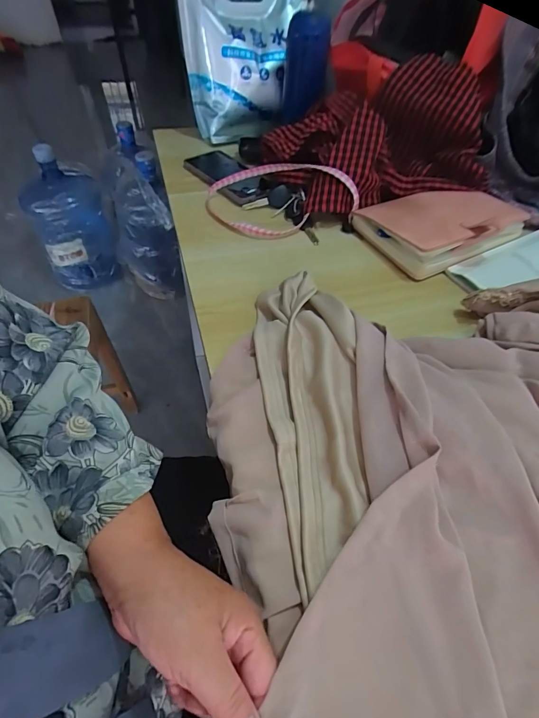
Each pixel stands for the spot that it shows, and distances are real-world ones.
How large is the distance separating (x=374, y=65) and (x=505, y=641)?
709mm

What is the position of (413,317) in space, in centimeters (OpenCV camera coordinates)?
(17.3, -5.0, 45.3)

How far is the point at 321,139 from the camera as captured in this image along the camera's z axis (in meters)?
0.568

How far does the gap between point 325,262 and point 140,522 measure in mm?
398

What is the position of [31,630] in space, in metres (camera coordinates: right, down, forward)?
(-0.108, 0.123, 0.172)

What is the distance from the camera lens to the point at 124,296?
1.504 meters

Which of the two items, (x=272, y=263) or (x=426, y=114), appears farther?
(x=426, y=114)

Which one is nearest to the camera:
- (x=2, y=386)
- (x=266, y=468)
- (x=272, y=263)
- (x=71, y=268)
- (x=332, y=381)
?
(x=2, y=386)

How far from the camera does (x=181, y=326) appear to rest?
1364 millimetres

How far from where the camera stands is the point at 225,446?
1.115 ft

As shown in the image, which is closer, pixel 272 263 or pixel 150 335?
pixel 272 263

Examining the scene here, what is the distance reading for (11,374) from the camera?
0.250m

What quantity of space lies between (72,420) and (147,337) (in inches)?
47.18

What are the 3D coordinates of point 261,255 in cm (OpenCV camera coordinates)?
(-1.1, -14.0, 51.2)

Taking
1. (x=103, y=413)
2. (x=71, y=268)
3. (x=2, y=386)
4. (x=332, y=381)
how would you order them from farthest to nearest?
1. (x=71, y=268)
2. (x=332, y=381)
3. (x=103, y=413)
4. (x=2, y=386)

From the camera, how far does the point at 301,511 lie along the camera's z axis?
1.001ft

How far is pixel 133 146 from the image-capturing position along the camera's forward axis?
136.9 cm

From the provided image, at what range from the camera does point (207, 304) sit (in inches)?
18.23

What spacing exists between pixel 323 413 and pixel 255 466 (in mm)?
78

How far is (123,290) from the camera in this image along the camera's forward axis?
4.942 ft

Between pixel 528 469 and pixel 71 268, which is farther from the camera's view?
pixel 71 268

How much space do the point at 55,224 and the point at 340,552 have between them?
1360 mm

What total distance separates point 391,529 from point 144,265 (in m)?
1.315
